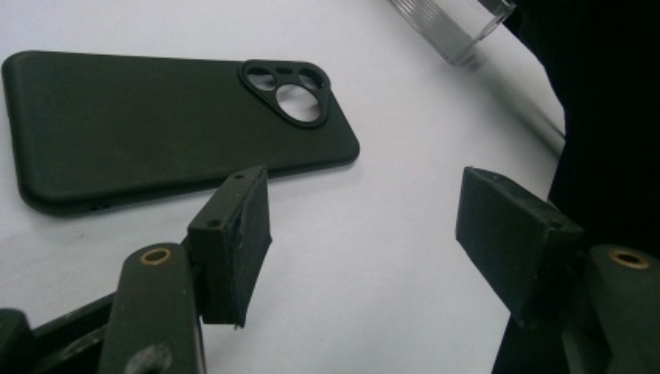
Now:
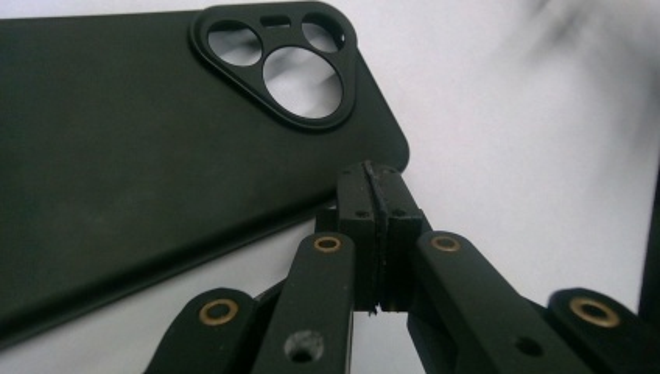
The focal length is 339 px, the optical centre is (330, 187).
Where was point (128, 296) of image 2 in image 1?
[200, 194]
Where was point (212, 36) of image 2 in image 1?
[249, 76]
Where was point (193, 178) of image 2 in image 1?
[238, 140]
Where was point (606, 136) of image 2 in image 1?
[507, 165]
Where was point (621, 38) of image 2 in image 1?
[523, 106]
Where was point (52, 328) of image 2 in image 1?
[164, 200]
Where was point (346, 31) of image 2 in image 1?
[324, 81]
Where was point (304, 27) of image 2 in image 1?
[300, 77]
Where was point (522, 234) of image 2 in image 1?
[437, 211]
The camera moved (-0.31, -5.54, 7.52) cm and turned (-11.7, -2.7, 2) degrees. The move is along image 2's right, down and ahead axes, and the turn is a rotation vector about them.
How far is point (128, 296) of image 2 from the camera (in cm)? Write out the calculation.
Match in image 1: (200, 194)
Lens distortion: small
With the camera's turn undone = (200, 194) rotated by (11.7, 2.7, -2) degrees = (215, 129)
Shift in y = 129 - 296 = -167 px
Pixels from centre = 129 - 187 = -58 px
Depth = (focal length * move down - pixels from centre * move ahead) / shift = (339 * (-5.54) - (-58) * 7.52) / (-167) = (-1878.06 - (-436.16)) / (-167) = -1441.9 / (-167) = 8.6 cm
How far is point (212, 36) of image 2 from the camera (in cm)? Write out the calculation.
Match in image 1: (249, 76)
Lens distortion: small
With the camera's turn undone = (249, 76) rotated by (11.7, 2.7, -2) degrees = (254, -3)
Shift in x = 254 - 212 = 42 px
Pixels from centre = 254 - 330 = -76 px
Depth = (focal length * move right - pixels from centre * move ahead) / shift = (339 * (-0.31) - (-76) * 7.52) / 42 = (-105.09 - (-571.52)) / 42 = 466.43 / 42 = 11.1 cm
